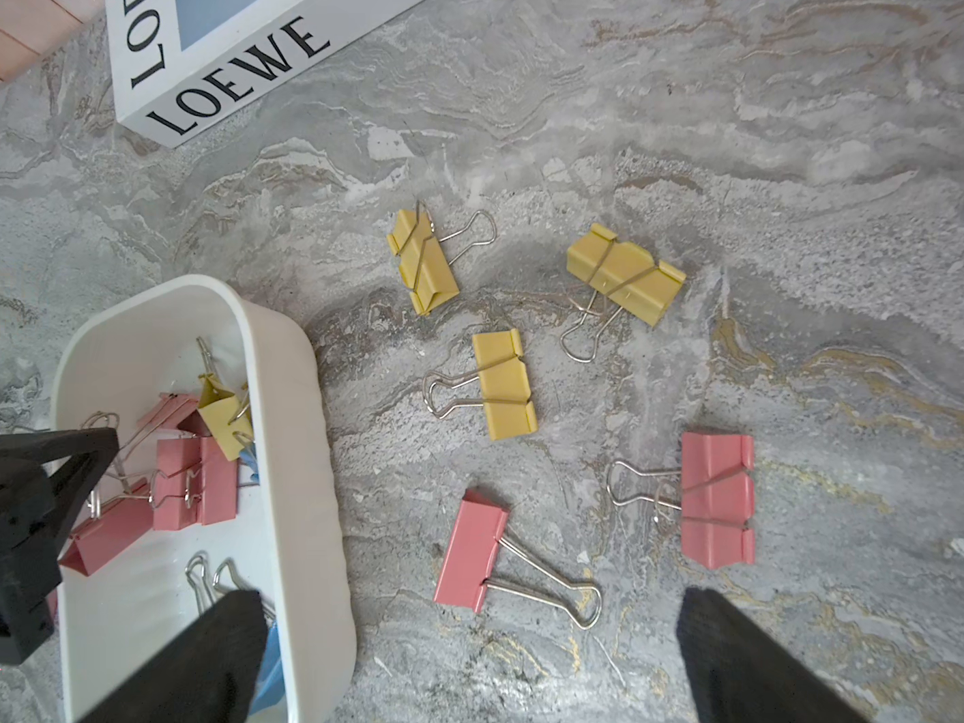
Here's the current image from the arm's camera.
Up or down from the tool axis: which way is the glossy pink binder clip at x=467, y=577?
Move down.
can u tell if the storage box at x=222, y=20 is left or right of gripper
Left for the storage box at x=222, y=20.
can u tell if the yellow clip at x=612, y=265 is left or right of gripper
Right for the yellow clip at x=612, y=265.
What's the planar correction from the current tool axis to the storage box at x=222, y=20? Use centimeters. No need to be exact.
You'd move 16cm to the left and 13cm up.
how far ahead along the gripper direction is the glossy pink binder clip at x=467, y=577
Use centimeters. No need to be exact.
Something like 10cm.
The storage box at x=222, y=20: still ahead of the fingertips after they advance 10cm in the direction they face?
Yes
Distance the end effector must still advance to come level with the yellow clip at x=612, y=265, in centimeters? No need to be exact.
About 15cm, forward only.
